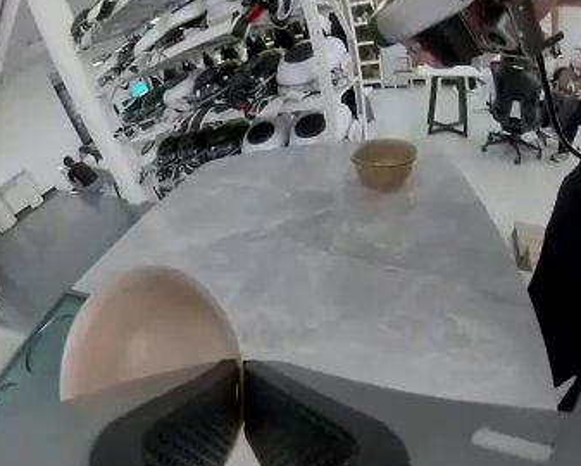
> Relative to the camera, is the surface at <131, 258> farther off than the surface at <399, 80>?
nope
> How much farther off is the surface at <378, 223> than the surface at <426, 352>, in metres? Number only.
0.162
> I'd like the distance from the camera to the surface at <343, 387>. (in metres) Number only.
0.081
